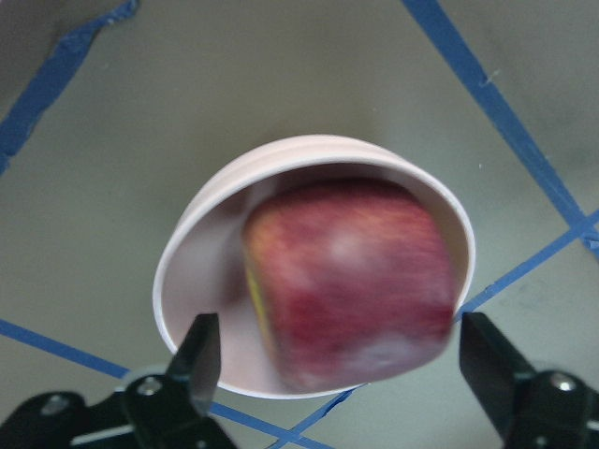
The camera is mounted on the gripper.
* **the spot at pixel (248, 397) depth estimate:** 28.0 centimetres
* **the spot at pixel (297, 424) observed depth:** 30.7 centimetres
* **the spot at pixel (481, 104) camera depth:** 19.0 centimetres
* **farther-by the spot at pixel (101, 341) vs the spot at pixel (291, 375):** 7.7 centimetres
